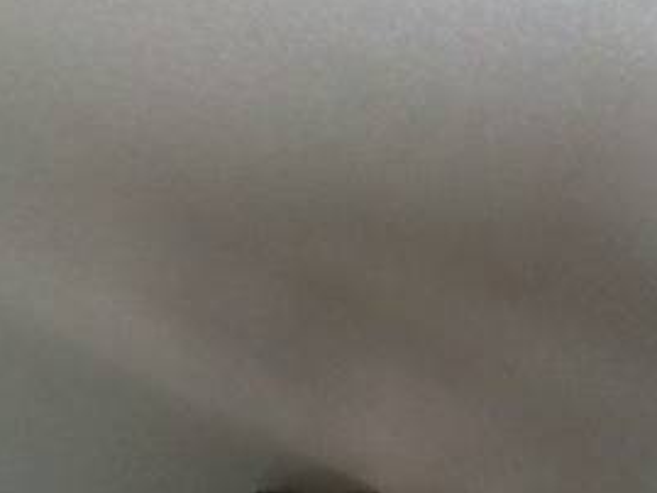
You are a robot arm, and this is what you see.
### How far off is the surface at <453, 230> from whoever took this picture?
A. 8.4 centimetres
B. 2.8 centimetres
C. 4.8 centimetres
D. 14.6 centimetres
D. 14.6 centimetres

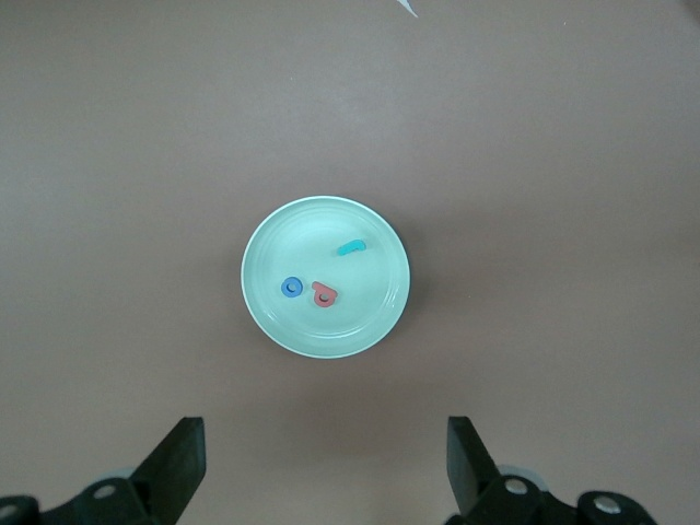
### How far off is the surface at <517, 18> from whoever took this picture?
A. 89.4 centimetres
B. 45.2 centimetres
B. 45.2 centimetres

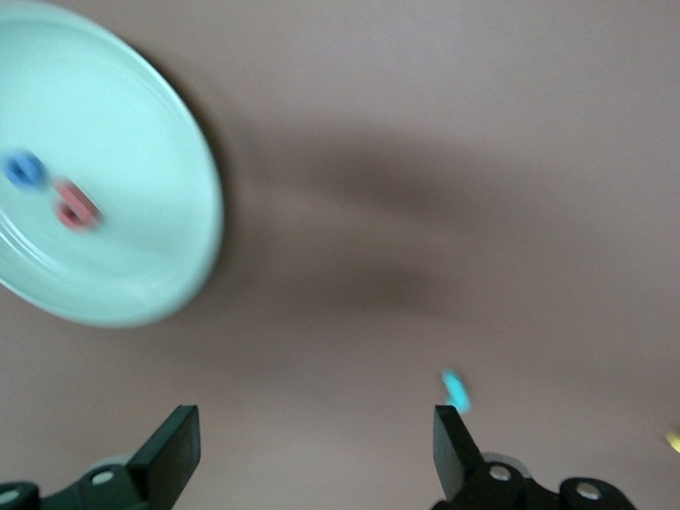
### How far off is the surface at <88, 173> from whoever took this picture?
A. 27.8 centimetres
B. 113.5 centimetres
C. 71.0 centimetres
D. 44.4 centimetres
A. 27.8 centimetres

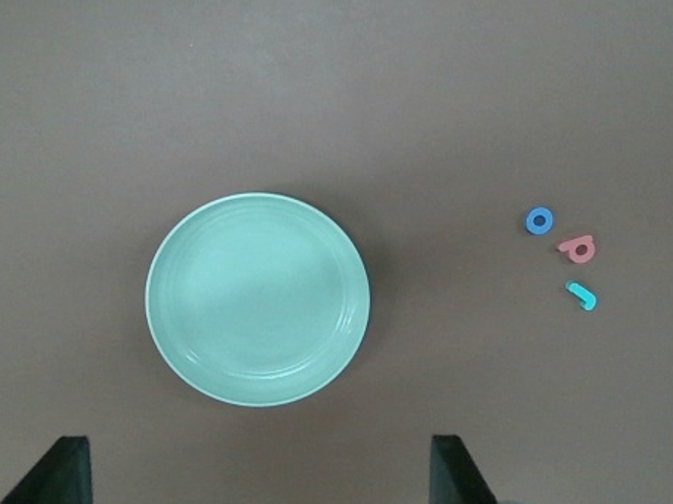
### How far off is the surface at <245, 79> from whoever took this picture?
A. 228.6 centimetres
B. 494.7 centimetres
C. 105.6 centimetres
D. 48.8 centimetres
D. 48.8 centimetres

